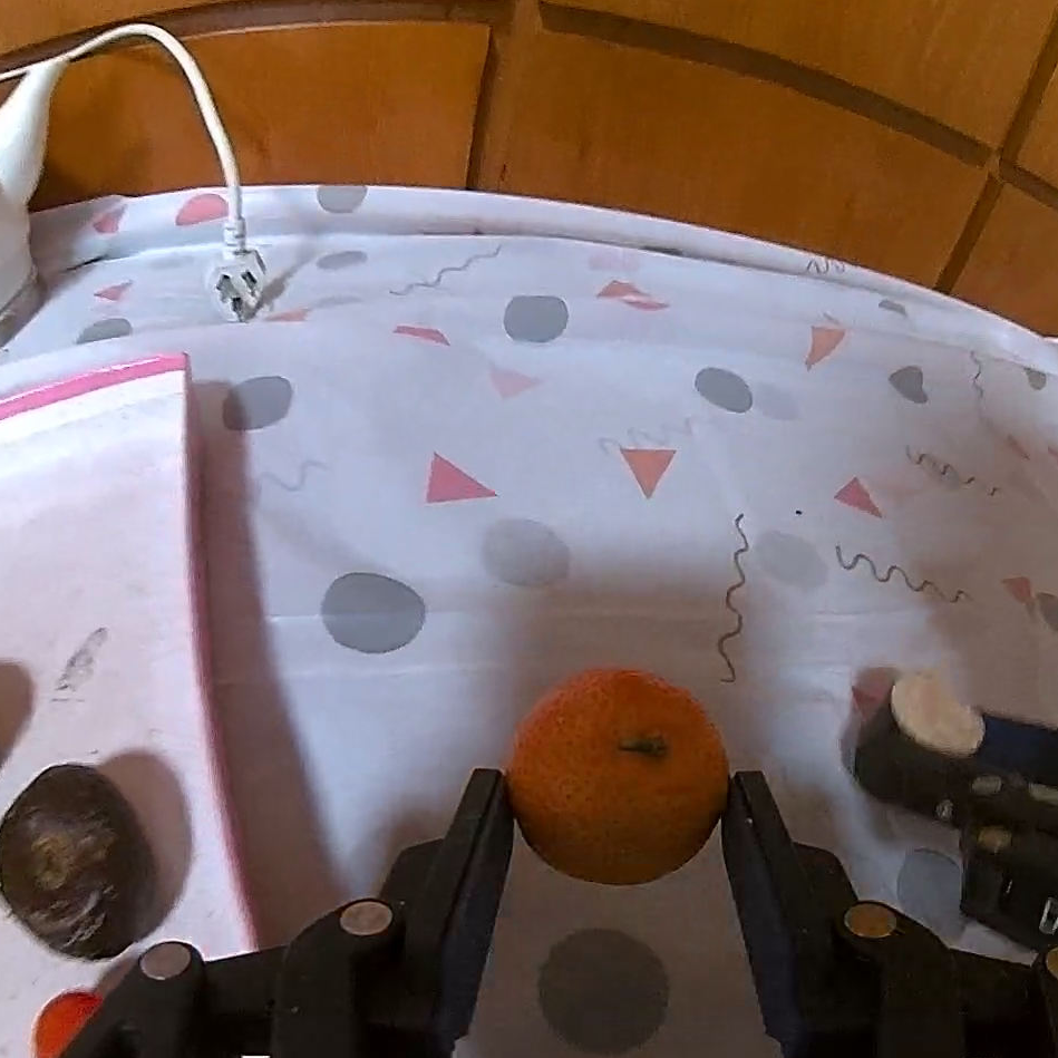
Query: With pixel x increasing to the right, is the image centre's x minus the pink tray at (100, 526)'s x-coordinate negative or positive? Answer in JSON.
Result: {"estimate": "positive"}
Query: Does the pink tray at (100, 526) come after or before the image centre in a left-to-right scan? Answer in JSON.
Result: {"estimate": "before"}
